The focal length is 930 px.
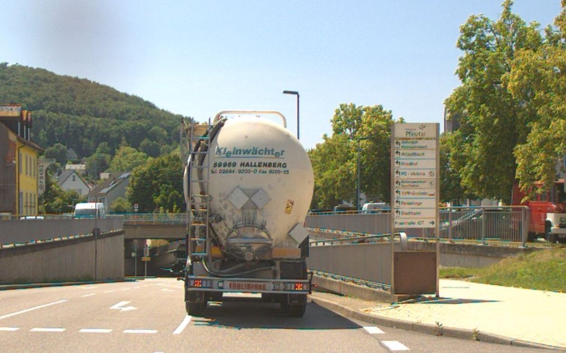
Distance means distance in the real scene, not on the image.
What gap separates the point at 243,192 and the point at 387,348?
513 cm

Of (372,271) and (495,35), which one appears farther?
(495,35)

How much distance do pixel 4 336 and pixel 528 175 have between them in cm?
2357

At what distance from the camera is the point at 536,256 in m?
29.1

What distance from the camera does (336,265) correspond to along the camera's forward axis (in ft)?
104

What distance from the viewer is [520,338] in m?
13.4

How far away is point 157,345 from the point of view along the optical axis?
42.4 feet

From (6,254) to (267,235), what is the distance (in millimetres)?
23254

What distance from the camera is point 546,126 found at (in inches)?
1211

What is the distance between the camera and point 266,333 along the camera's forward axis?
15.1 meters

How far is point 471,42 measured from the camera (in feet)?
133

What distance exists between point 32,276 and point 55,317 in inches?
1026

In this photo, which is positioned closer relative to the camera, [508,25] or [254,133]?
[254,133]

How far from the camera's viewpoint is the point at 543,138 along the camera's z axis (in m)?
30.3

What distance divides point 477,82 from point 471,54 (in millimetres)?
2597

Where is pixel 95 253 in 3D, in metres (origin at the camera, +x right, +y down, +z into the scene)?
(-13.05, 5.11, 64.27)

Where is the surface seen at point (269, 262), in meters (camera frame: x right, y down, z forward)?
(-0.30, 1.74, 19.68)

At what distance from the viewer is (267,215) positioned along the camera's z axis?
1701 cm

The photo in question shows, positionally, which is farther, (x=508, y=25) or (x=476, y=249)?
(x=508, y=25)

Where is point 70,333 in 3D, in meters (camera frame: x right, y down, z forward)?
(-3.40, 2.39, 14.68)

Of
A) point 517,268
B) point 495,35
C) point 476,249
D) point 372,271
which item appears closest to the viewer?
point 372,271

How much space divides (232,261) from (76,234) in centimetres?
4011

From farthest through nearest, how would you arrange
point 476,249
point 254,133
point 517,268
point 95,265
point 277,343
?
point 95,265 > point 476,249 > point 517,268 > point 254,133 > point 277,343
